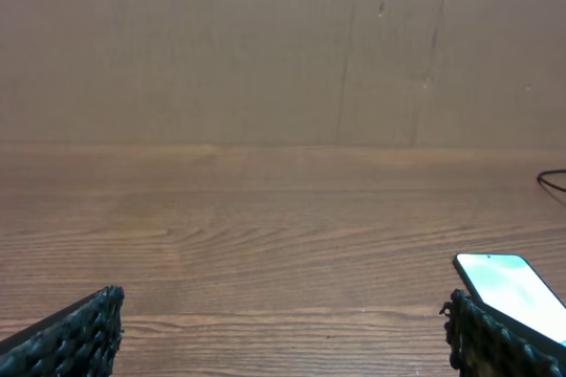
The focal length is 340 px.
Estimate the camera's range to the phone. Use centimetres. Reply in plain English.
Relative to the camera, the phone sits at a depth of 33 centimetres.

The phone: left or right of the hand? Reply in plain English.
To reach the phone, the hand has to go right.

